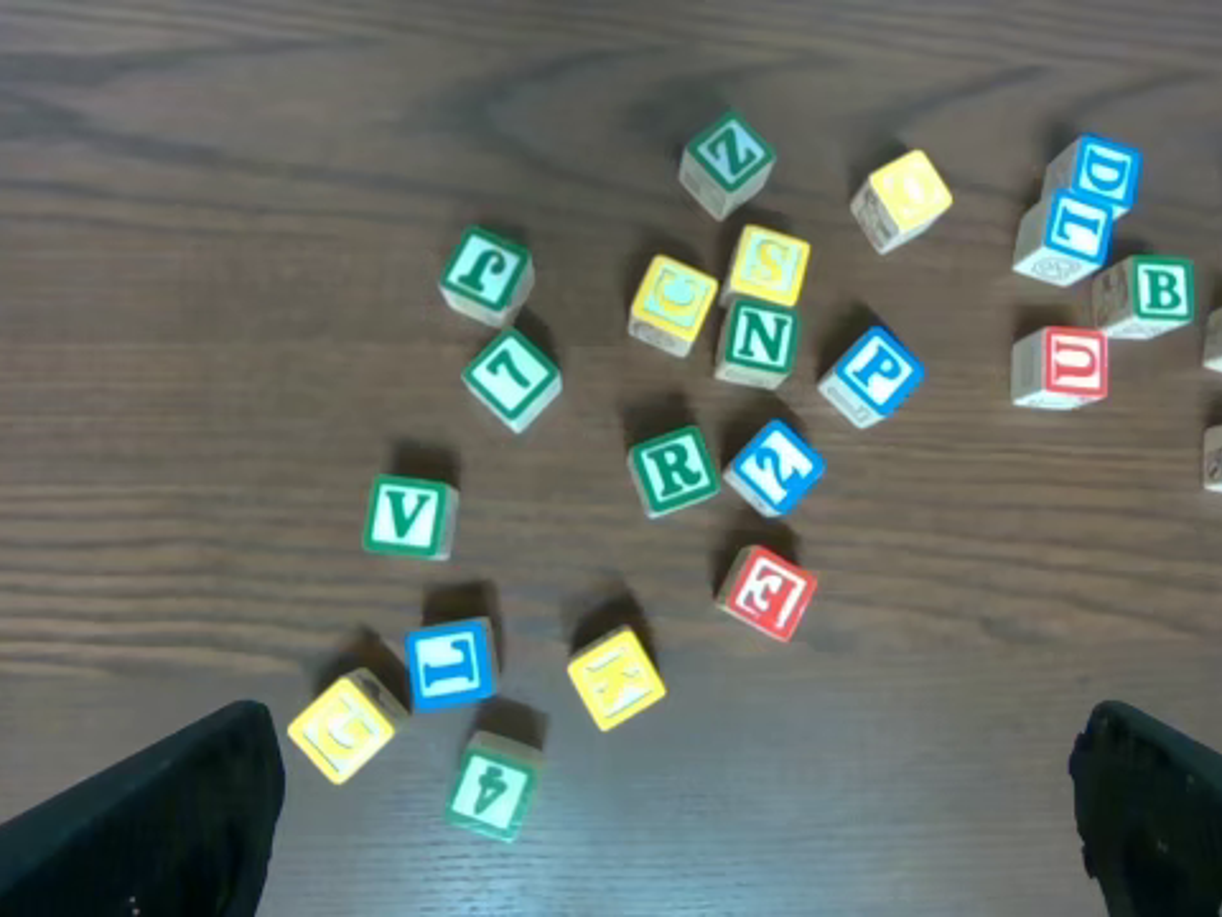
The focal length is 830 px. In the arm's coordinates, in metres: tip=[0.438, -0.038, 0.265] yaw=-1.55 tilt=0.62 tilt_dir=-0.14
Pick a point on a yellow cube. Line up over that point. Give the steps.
Yellow cube: at (609, 671)
Going straight down, the gripper lands at: (599, 637)
Gap right in the image ~ 0.005 m
Gap up in the image ~ -0.013 m
Image right, in the arm's axes = (cos(yaw), sin(yaw)) = (cos(-1.55), sin(-1.55)) = (0.021, -1.000)
Image up, in the arm's axes = (-sin(yaw), cos(yaw)) = (1.000, 0.021)
Move = gap right * image right + gap up * image up = 0.005 * (0.021, -1.000) + (-0.013) * (1.000, 0.021) = (-0.013, -0.005) m
Target = tip + move = (0.438, -0.038) + (-0.013, -0.005) = (0.425, -0.043) m
Distance to move = sqrt((-0.013)**2 + (-0.005)**2) = 0.014 m
Lined up before the move (within 0.02 m)? 0.014 < 0.02, so yes
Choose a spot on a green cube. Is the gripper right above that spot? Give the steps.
Green cube: at (673, 475)
Going straight down, the gripper lands at: (599, 637)
Gap right in the image ~ 0.029 m
Gap up in the image ~ 0.066 m
Image right, in the arm's axes = (cos(yaw), sin(yaw)) = (cos(-1.55), sin(-1.55)) = (0.021, -1.000)
Image up, in the arm's axes = (-sin(yaw), cos(yaw)) = (1.000, 0.021)
Move = gap right * image right + gap up * image up = 0.029 * (0.021, -1.000) + 0.066 * (1.000, 0.021) = (0.067, -0.028) m
Target = tip + move = (0.438, -0.038) + (0.067, -0.028) = (0.505, -0.066) m
Distance to move = sqrt(0.067**2 + (-0.028)**2) = 0.073 m
Lined up (within 0.02 m)? 0.073 >= 0.02, so no
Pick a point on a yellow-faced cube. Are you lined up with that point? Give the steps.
Yellow-faced cube: at (339, 729)
Going straight down, the gripper lands at: (599, 637)
Gap right in the image ~ -0.099 m
Gap up in the image ~ -0.035 m
Image right, in the arm's axes = (cos(yaw), sin(yaw)) = (cos(-1.55), sin(-1.55)) = (0.021, -1.000)
Image up, in the arm's axes = (-sin(yaw), cos(yaw)) = (1.000, 0.021)
Move = gap right * image right + gap up * image up = -0.099 * (0.021, -1.000) + (-0.035) * (1.000, 0.021) = (-0.037, 0.098) m
Target = tip + move = (0.438, -0.038) + (-0.037, 0.098) = (0.401, 0.060) m
Distance to move = sqrt((-0.037)**2 + 0.098**2) = 0.105 m
Lined up (within 0.02 m)? 0.105 >= 0.02, so no
